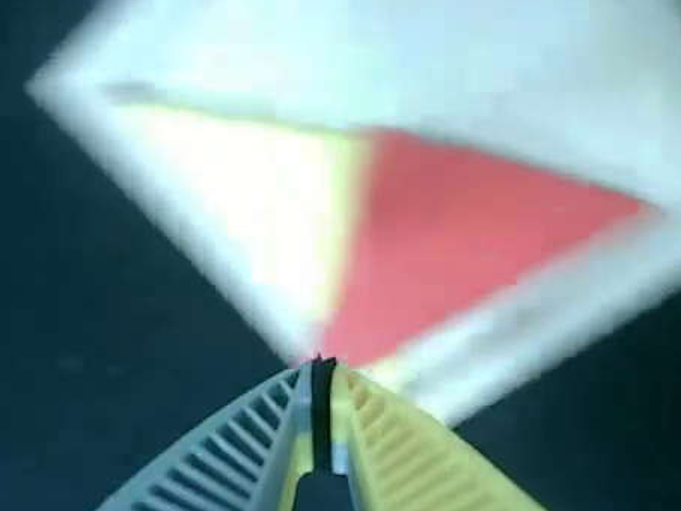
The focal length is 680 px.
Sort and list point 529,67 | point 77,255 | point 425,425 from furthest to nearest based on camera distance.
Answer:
1. point 77,255
2. point 529,67
3. point 425,425

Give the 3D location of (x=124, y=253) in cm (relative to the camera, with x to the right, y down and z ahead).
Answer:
(-5.5, 0.0, 17.7)

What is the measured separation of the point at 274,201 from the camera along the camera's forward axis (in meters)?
0.167

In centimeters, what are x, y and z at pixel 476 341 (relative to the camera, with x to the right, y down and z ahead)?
(3.5, 2.2, 17.4)

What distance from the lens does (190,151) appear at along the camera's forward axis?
0.544 feet

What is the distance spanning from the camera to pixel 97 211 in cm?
17.4

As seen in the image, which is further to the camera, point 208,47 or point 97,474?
point 97,474

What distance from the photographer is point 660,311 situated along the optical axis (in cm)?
17.0

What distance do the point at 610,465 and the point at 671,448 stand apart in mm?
16

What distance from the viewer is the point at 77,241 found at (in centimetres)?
17.7

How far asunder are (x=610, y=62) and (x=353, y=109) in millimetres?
58

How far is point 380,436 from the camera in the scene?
105 mm

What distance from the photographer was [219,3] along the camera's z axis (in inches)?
6.10

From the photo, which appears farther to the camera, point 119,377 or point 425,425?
point 119,377

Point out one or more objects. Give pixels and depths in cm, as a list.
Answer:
- red triangle (463,232): 16.6 cm
- yellow triangle (244,195): 16.8 cm

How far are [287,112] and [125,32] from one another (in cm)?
4.0

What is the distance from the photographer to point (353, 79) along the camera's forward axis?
0.519 ft

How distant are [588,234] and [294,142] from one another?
0.242 ft
